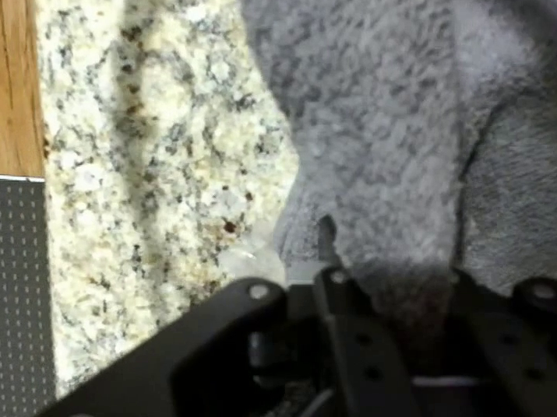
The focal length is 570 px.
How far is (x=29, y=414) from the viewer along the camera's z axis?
131.1cm

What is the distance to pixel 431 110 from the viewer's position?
0.358 feet

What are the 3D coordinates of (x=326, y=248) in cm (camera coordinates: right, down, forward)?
(1.2, 1.0, 14.6)

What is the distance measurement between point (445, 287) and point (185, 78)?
0.14 meters

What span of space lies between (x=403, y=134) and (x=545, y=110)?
122mm

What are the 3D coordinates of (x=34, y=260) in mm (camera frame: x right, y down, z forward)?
(-518, 110, 1202)

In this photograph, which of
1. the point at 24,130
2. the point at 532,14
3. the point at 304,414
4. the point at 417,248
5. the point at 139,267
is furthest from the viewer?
the point at 24,130

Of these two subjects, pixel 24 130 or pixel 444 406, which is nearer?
pixel 444 406

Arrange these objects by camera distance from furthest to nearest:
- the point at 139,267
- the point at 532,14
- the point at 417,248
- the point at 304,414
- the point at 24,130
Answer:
1. the point at 24,130
2. the point at 139,267
3. the point at 532,14
4. the point at 417,248
5. the point at 304,414

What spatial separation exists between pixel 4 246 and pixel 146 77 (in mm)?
1118

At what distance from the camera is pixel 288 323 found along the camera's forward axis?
0.397ft

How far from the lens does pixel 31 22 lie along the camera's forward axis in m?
1.07

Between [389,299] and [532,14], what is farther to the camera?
[532,14]

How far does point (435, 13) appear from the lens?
0.345 ft

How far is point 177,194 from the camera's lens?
237mm

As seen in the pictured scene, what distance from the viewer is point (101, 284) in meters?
0.25

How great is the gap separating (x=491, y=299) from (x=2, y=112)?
46.20 inches

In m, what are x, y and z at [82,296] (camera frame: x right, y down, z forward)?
(-0.087, 0.039, 0.253)

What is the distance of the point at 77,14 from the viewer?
8.73 inches

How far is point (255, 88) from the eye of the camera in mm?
223

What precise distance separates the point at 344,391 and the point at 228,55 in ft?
0.54

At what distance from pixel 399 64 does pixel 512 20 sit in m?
0.12

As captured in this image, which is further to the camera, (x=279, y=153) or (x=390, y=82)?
(x=279, y=153)
